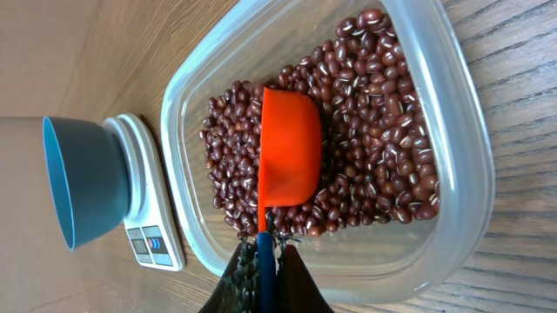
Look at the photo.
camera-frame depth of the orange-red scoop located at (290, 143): 4.8in
